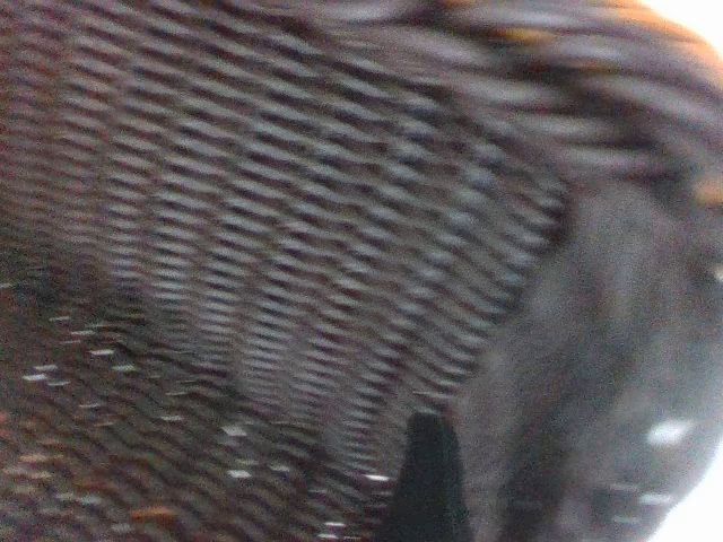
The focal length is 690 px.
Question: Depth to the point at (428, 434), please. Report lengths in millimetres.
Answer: 112

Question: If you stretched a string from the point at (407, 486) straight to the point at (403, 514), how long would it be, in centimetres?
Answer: 0.7

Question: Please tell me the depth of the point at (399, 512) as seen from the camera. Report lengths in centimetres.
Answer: 9.1

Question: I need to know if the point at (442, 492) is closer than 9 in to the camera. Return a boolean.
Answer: True

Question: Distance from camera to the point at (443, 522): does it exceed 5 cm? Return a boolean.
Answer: True

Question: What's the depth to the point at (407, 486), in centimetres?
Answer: 9.7

